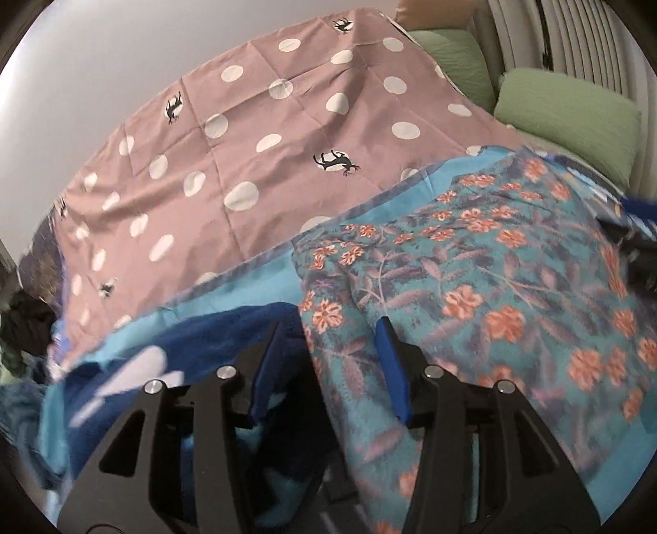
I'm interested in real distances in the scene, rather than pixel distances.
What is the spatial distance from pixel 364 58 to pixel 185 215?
2.127ft

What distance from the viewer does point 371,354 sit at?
10.2 centimetres

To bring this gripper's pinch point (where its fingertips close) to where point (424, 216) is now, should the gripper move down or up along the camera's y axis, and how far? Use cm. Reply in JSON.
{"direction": "up", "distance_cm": 7.0}

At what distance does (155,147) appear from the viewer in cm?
55.3

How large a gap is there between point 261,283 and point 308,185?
0.692ft

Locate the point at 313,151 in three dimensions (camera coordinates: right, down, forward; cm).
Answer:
(-3.6, -23.4, 50.8)

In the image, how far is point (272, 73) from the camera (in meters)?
0.563

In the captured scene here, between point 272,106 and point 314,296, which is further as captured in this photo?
point 272,106

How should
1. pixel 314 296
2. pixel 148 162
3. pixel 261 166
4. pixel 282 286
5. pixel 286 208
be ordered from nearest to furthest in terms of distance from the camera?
pixel 314 296
pixel 282 286
pixel 286 208
pixel 261 166
pixel 148 162

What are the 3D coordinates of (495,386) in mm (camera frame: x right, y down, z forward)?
(54, 41, 61)

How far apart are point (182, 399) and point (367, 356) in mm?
75

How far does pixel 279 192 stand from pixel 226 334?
1.170 feet

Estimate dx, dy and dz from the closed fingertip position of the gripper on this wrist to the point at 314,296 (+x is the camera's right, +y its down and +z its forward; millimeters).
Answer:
(-9, -14, 15)

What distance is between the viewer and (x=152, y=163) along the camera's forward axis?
1.819ft

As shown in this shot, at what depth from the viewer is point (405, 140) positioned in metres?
0.499

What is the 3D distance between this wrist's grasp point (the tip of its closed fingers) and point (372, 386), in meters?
0.048

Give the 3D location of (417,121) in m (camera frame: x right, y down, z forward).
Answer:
(0.216, -0.342, 0.527)

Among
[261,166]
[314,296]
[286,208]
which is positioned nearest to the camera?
[314,296]

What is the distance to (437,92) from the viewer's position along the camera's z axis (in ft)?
1.823

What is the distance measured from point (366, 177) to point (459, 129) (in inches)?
12.05

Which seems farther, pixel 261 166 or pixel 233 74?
pixel 233 74

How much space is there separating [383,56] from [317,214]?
0.589m

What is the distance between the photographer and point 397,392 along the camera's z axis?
0.071 metres

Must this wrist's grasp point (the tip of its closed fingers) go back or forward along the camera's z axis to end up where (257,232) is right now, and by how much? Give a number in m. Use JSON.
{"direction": "forward", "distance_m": 0.273}

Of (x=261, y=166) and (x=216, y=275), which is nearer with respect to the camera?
(x=216, y=275)

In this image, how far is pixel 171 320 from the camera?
13.52 inches

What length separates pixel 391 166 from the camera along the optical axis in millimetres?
454
